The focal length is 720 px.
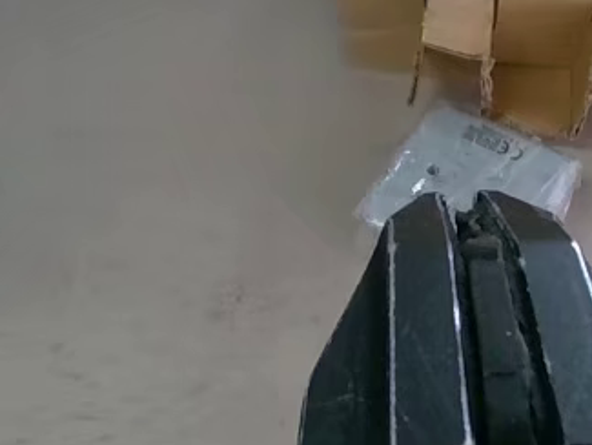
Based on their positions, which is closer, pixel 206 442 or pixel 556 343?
pixel 556 343

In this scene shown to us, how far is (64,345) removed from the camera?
7.30 inches

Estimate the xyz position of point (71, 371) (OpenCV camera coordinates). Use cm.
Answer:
(-5.3, 3.5, 18.3)

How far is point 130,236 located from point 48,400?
0.145 ft

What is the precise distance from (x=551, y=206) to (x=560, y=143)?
36 mm

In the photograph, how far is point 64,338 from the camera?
0.186m

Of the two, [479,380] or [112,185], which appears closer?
[479,380]

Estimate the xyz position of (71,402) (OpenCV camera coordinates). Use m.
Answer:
(-0.052, 0.041, 0.179)

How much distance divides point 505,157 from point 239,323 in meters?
0.079

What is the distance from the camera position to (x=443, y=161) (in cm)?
18.2

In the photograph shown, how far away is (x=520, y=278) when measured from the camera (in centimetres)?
6.9

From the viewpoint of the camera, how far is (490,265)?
7.1 centimetres

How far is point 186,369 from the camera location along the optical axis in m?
0.181

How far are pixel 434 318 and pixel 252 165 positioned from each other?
5.69 inches

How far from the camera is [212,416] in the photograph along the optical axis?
175 mm

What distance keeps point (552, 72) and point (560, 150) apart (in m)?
0.023

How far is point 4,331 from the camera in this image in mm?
187

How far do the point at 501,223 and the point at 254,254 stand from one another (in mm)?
120

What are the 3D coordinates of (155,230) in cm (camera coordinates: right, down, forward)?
(-3.6, 0.2, 19.8)

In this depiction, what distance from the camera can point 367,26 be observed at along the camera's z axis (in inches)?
8.08

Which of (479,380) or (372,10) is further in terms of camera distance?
(372,10)
